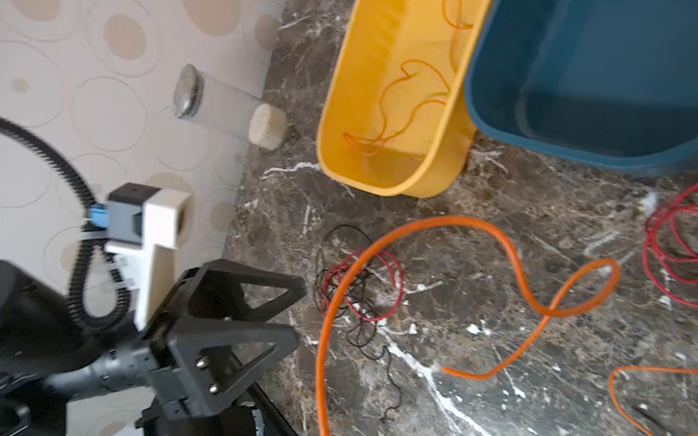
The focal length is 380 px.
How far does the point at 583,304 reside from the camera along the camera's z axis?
0.274 m

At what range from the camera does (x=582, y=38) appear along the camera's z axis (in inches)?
12.20

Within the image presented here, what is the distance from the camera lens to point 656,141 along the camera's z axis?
0.858 feet

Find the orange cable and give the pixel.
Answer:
[322,386]

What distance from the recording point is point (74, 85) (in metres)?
0.567

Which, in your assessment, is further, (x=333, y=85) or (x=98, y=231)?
(x=333, y=85)

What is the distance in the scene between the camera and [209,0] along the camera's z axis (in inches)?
26.18

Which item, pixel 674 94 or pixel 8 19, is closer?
pixel 674 94

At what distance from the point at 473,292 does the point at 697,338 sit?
0.467ft

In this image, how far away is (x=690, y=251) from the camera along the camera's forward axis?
0.239 meters

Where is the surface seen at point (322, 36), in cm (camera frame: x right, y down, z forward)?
(-4.0, -24.4, 57.7)

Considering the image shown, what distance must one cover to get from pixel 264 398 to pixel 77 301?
1.109ft

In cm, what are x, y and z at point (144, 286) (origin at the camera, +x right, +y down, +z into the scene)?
(-13.8, 4.4, 24.9)

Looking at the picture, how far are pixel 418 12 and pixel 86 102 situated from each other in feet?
1.632

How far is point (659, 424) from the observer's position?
0.232 m

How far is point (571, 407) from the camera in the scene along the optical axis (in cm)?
26.6

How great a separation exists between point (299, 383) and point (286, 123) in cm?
36.2

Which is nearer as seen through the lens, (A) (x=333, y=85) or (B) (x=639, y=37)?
(B) (x=639, y=37)
